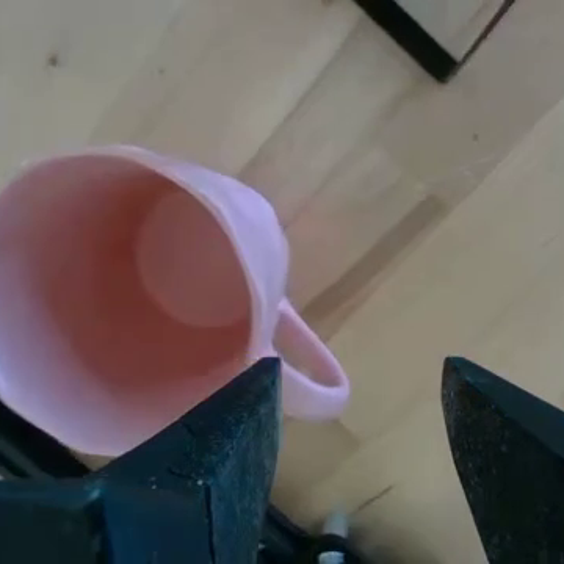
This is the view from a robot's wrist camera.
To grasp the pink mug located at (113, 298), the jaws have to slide left.
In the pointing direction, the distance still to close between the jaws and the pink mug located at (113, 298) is 3.7 in.
